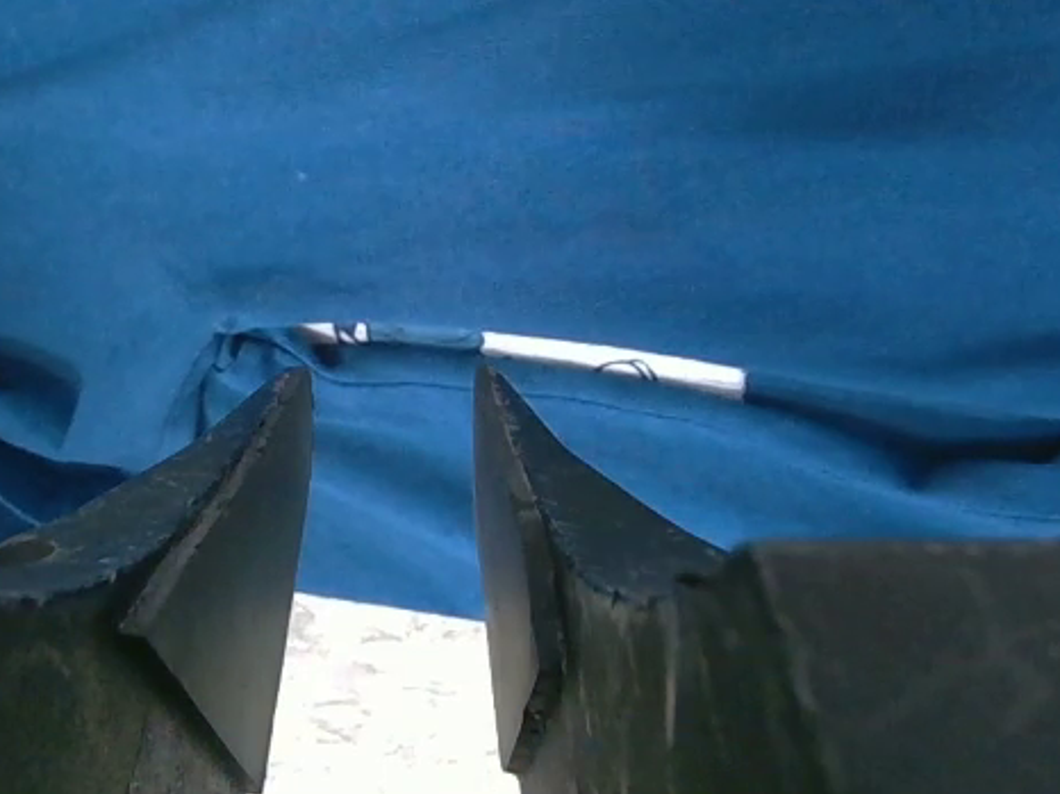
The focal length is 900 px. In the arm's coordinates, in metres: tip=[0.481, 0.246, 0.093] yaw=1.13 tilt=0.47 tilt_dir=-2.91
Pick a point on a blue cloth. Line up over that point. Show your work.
Blue cloth: at (815, 151)
Going straight down, the gripper lands at: (492, 216)
Offset right in the image: about 0.065 m
Offset up in the image: about 0.023 m
Image right, in the arm's axes = (cos(yaw), sin(yaw)) = (cos(1.13), sin(1.13)) = (0.427, 0.904)
Image up, in the arm's axes = (-sin(yaw), cos(yaw)) = (-0.904, 0.427)
Move = offset right * image right + offset up * image up = 0.065 * (0.427, 0.904) + 0.023 * (-0.904, 0.427) = (0.007, 0.069) m
New position = tip + move = (0.481, 0.246) + (0.007, 0.069) = (0.488, 0.315) m
Length of the move = sqrt(0.007^2 + 0.069^2) = 0.069 m
Already lined up (within 0.02 m)? 0.069 >= 0.02, so no
